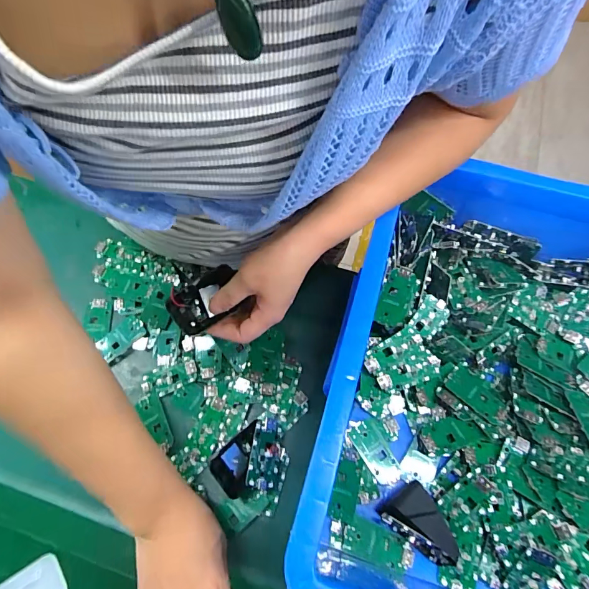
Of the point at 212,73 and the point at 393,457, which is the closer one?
the point at 212,73

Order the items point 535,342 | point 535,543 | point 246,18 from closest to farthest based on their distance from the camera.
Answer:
point 246,18
point 535,543
point 535,342

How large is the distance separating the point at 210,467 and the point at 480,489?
0.855ft

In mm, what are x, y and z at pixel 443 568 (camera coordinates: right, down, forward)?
(137, 252, 351)

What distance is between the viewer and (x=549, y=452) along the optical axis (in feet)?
1.21

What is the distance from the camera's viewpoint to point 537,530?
0.34m

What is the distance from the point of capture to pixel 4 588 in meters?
0.35

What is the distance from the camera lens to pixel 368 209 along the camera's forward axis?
1.044ft

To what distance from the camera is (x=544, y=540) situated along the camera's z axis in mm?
339

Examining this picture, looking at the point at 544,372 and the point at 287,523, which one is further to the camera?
the point at 544,372

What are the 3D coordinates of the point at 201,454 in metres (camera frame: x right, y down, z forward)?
(-0.096, 0.164, 0.392)

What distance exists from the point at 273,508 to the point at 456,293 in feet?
0.95

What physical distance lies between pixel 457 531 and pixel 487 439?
0.296ft

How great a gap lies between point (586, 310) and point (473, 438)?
0.655 feet

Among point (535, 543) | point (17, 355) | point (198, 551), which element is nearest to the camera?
point (17, 355)

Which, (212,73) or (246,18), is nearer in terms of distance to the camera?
(246,18)

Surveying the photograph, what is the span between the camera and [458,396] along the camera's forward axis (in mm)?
397

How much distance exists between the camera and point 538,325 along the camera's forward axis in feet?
1.42

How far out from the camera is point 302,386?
0.43 meters

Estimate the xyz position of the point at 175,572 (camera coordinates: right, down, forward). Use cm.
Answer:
(-9.1, 21.3, 29.2)

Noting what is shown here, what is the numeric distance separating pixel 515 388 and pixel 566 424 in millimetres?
54

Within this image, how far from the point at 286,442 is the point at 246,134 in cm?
31.1

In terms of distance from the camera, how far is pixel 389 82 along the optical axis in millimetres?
183
